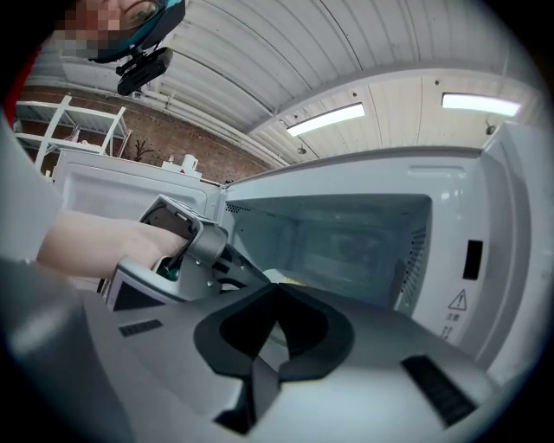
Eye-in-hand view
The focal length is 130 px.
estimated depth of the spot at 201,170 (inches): 78.0
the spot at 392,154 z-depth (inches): 2.4
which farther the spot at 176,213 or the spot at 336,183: spot at 176,213
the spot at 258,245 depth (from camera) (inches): 12.5
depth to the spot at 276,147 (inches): 109.2
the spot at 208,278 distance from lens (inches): 3.5
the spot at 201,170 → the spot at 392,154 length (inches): 98.5
